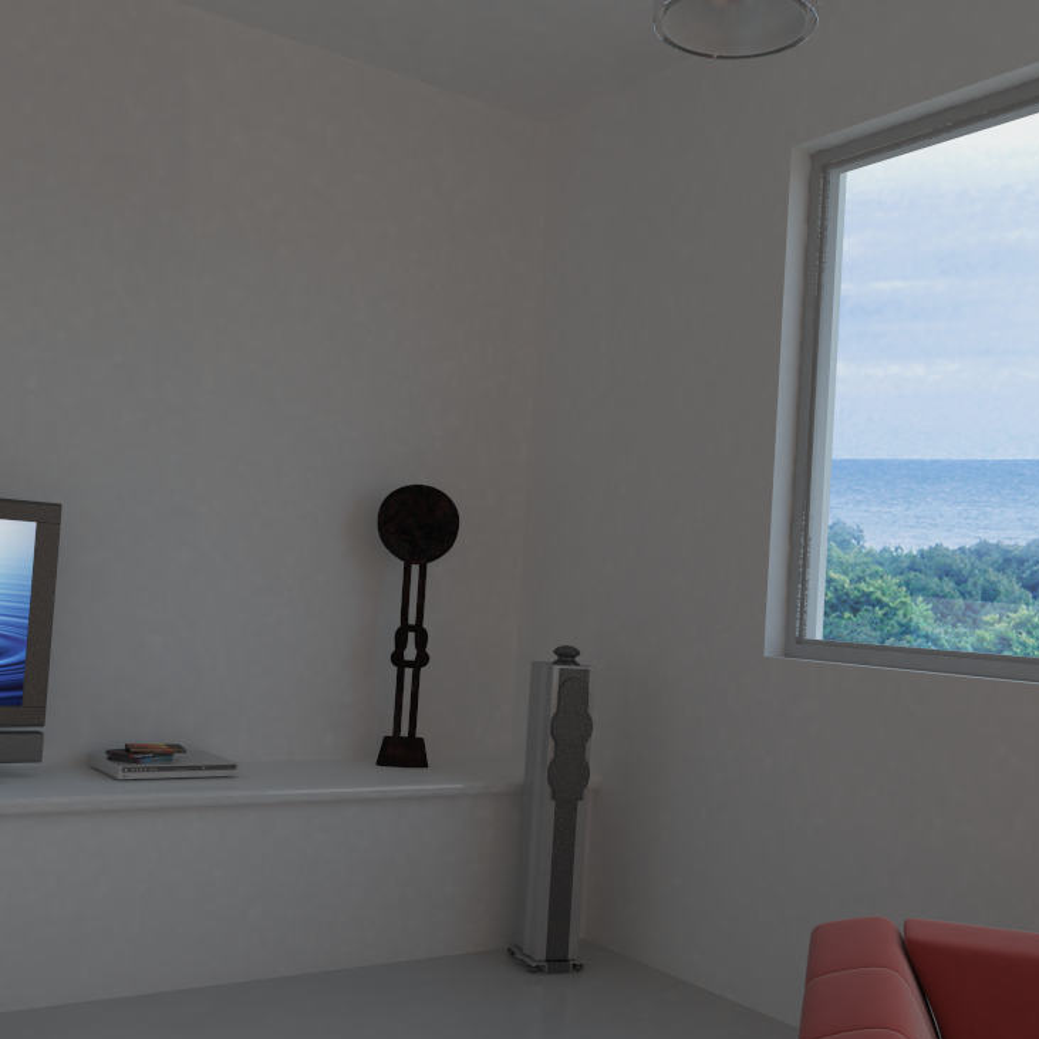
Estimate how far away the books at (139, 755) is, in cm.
442.0
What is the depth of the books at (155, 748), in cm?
444.5
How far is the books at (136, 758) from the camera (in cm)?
441.7
